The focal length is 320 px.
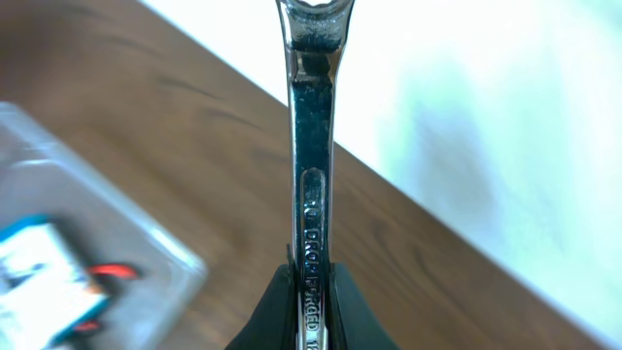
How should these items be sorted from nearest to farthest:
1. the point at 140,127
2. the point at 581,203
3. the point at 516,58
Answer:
1. the point at 516,58
2. the point at 581,203
3. the point at 140,127

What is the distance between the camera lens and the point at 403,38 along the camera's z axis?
323 millimetres

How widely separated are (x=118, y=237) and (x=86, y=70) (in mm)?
279

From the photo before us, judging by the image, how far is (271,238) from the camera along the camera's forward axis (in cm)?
47.1

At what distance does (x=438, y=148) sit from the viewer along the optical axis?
415mm

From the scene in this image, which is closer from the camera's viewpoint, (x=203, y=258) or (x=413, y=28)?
(x=413, y=28)

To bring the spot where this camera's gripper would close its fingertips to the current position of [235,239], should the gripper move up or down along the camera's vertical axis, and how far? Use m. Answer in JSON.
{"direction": "down", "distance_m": 0.061}

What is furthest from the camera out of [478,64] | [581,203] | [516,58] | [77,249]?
[77,249]

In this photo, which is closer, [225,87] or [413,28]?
[413,28]

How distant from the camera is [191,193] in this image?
18.41 inches

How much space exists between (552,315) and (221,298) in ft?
1.790

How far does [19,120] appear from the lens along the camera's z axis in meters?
0.450

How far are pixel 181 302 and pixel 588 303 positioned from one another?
0.609 m

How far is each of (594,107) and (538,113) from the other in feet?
0.131

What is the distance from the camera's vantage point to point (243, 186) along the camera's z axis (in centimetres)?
48.9

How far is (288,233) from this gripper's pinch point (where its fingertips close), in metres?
0.390

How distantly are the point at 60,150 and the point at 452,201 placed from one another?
58.5 centimetres

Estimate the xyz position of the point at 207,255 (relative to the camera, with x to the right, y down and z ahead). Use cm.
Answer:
(-14.2, 11.5, 44.3)

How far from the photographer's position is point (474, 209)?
471 mm

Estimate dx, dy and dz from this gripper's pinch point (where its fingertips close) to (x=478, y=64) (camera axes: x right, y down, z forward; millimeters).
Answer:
(163, -139, 204)

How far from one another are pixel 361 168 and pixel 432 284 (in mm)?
219

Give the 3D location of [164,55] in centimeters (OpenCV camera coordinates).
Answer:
(-24.6, -20.2, 53.8)

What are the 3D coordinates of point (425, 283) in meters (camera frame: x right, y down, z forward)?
(0.186, 0.175, 0.499)

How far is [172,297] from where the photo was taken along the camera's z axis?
41.5 centimetres

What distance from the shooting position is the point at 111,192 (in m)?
0.443

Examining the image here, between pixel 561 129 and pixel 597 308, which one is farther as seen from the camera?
pixel 597 308

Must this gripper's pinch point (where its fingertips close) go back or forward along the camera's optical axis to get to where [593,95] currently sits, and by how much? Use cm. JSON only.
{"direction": "forward", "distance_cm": 16.9}
